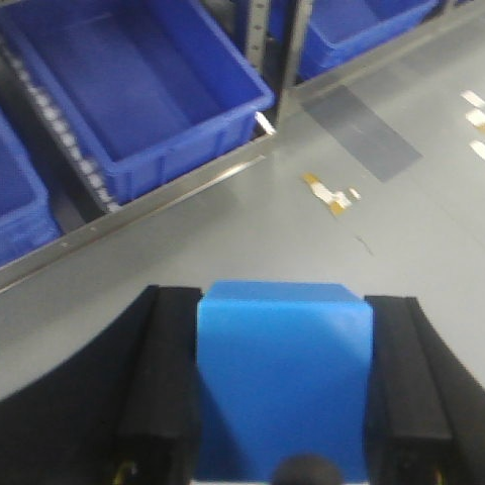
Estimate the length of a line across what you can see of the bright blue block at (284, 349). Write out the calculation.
Real size ≈ 4.2 cm
Edge pixels: (283, 460), (286, 282)
Size in pixels = sqrt((286 - 283)^2 + (460 - 282)^2) = 178 px
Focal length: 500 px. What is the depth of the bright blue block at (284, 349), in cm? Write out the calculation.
Depth = focal length * real size / size in pixels = 500 * 4.2 / 178 = 11.8 cm
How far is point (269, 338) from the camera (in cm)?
11.7
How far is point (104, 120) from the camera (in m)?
1.13
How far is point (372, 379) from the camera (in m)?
0.11
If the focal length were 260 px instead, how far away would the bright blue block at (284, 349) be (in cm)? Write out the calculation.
Depth = focal length * real size / size in pixels = 260 * 4.2 / 178 = 6.1 cm
